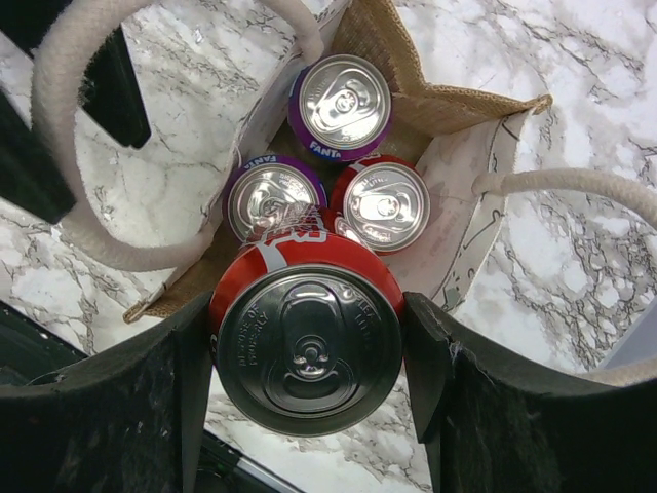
**Question:** I want to know how far point (0,332) is from the camera. Report lengths in centimetres. Roughly is fine. Don't use digits.
**Answer:** Thirty-four centimetres.

**Question:** is point (511,28) closer than 20 centimetres to the camera
Answer yes or no.
**Answer:** No.

**Question:** From the camera, how far is point (215,424) in centimetres? Roughly is fine. Don't use digits.
**Answer:** Thirty-seven centimetres.

**Question:** what is distance of point (458,250) to the camera
Report lengths in centimetres. Roughly is fine. Don't use digits.
**Answer:** Twenty-four centimetres.

**Question:** From this vantage point, how far off is point (266,331) in centimetres? Roughly is fine. Don't use digits.
**Answer:** Eleven centimetres.

**Question:** How far does the camera sit from point (457,464) in centimetres? Roughly is fine. Don't use digits.
**Answer:** Eight centimetres.

